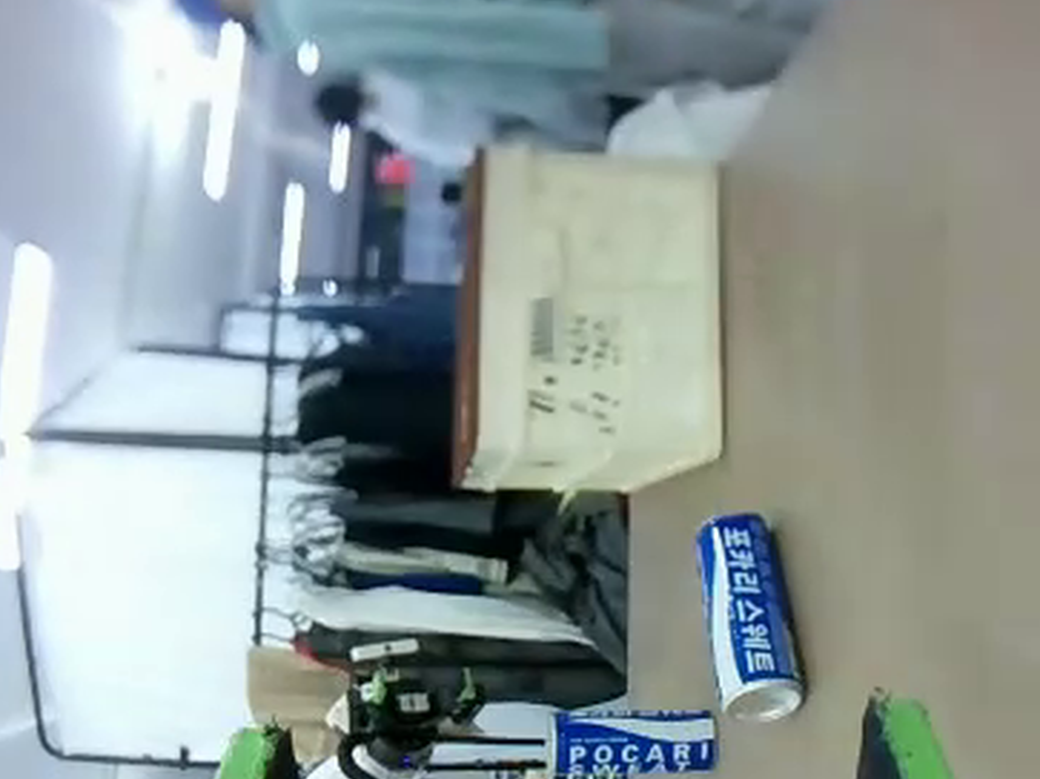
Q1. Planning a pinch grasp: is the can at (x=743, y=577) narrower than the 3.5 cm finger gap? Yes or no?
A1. no

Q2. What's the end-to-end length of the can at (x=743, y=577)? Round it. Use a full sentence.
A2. In the real world, the longest dimension of the can at (x=743, y=577) is about 14 cm.

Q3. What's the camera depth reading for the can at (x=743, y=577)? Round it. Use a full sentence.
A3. The camera is separated from the can at (x=743, y=577) by 65 cm.

